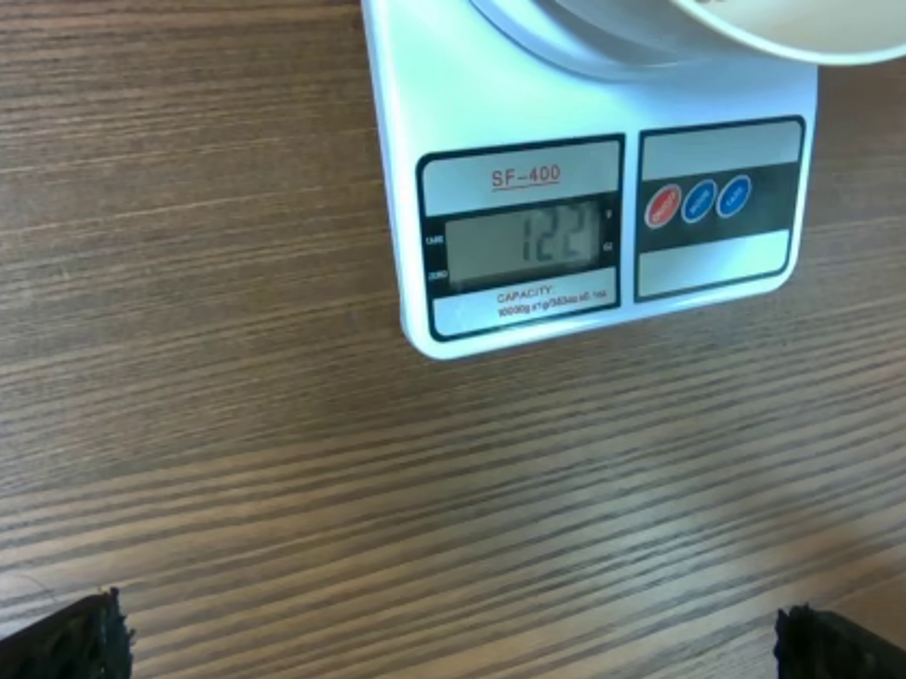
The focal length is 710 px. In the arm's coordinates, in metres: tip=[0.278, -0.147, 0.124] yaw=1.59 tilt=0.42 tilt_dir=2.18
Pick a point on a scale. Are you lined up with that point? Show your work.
Scale: pixel (595, 154)
Going straight down, the gripper lands at: (312, 401)
Error right in the picture ≈ 0.084 m
Error up in the picture ≈ 0.075 m
Picture right, in the arm's axes = (cos(yaw), sin(yaw)) = (cos(1.59), sin(1.59)) = (-0.019, 1.000)
Picture up, in the arm's axes = (-sin(yaw), cos(yaw)) = (-1.000, -0.019)
Move = error right × picture right + error up × picture up = 0.084 × (-0.019, 1.000) + 0.075 × (-1.000, -0.019) = (-0.077, 0.083) m
Target = tip + move = (0.278, -0.147) + (-0.077, 0.083) = (0.201, -0.064) m
Length of the move = √((-0.077)² + 0.083²) = 0.113 m
Lined up (within 0.02 m)? 0.113 ≥ 0.02, so no
